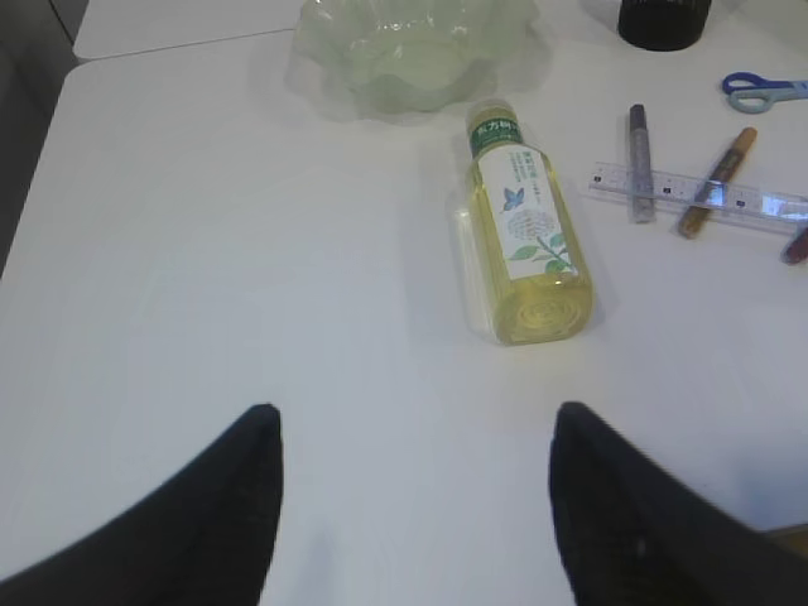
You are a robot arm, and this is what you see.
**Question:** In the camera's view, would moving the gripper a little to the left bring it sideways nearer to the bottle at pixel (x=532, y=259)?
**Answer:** No.

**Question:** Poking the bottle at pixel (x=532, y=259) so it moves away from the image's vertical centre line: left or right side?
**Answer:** Left.

